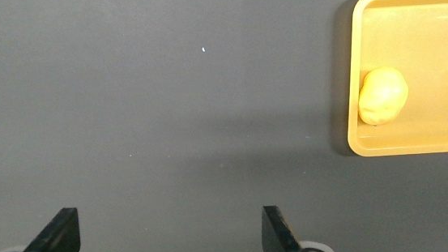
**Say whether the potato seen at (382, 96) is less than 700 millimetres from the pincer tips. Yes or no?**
yes

